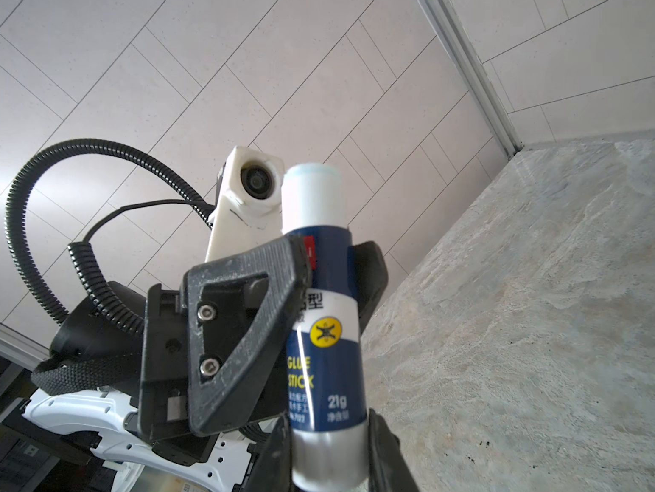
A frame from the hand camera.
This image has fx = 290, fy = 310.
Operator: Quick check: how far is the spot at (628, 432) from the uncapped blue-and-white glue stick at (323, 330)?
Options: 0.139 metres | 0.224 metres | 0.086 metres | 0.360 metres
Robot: 0.360 metres
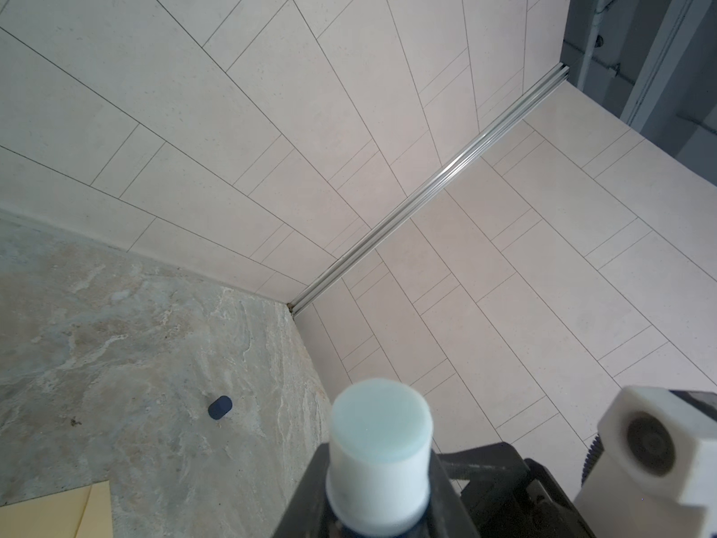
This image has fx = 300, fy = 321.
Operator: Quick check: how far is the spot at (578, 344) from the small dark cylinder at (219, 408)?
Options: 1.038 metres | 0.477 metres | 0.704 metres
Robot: 0.704 metres
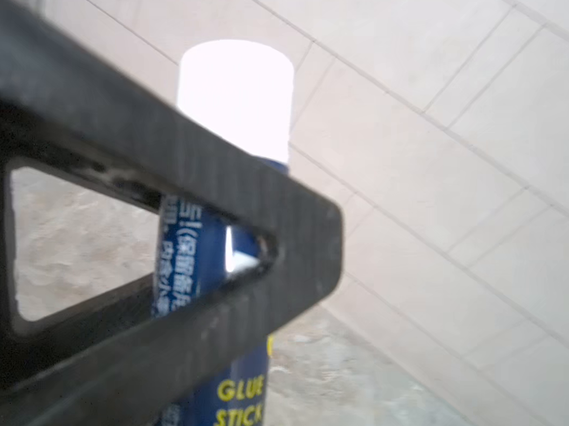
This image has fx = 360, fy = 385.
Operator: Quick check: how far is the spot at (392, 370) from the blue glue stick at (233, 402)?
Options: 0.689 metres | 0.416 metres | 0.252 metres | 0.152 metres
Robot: 0.689 metres
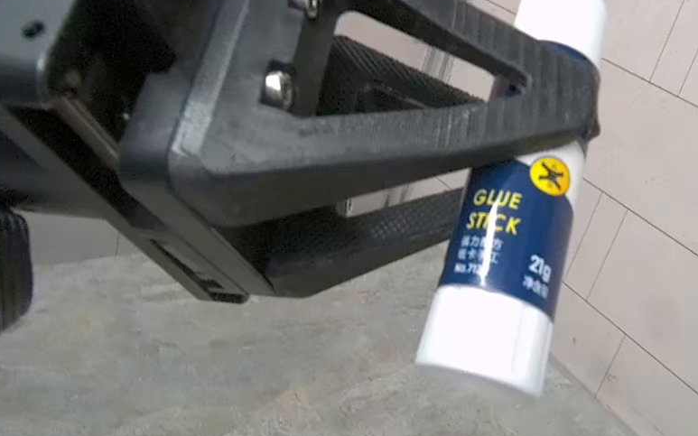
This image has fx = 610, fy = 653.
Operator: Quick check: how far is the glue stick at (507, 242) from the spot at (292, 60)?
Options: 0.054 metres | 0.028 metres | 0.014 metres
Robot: 0.054 metres
